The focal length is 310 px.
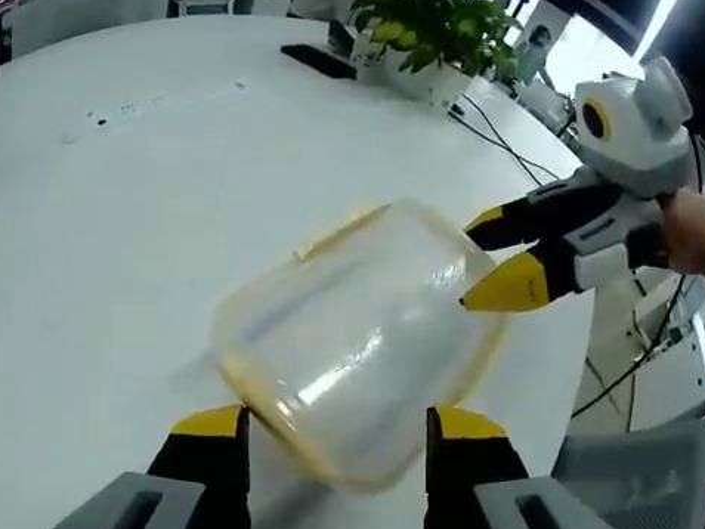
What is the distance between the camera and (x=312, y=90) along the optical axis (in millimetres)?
444

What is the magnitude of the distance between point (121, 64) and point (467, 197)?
23.65 inches

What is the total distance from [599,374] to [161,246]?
2.467 m

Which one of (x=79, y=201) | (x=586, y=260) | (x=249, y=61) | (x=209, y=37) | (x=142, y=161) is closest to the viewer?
(x=586, y=260)

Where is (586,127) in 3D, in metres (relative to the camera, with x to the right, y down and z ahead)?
(0.147, -0.085, 0.141)

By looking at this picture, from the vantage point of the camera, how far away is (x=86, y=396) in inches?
4.75

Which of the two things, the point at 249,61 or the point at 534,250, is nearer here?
the point at 534,250

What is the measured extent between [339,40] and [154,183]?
0.618 metres

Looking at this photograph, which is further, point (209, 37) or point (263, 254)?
point (209, 37)

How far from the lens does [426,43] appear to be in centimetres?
46.5

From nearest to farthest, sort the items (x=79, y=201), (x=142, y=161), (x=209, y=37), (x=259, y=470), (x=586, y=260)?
1. (x=586, y=260)
2. (x=259, y=470)
3. (x=79, y=201)
4. (x=142, y=161)
5. (x=209, y=37)

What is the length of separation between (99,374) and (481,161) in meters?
0.605

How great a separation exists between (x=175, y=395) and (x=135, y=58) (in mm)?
557

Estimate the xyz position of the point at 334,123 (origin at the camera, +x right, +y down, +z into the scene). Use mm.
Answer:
(-23, -192, 395)

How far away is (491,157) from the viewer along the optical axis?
0.561 m

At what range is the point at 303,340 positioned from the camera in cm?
15.6

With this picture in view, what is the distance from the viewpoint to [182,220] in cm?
21.9

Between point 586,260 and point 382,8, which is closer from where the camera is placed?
point 586,260

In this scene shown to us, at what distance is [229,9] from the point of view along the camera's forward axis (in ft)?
6.491

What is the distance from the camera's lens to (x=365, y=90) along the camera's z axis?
52.5 centimetres

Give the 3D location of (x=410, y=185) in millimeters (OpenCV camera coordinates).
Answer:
(70, -95, 365)

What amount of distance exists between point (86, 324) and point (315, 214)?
207mm

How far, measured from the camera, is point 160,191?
8.90 inches
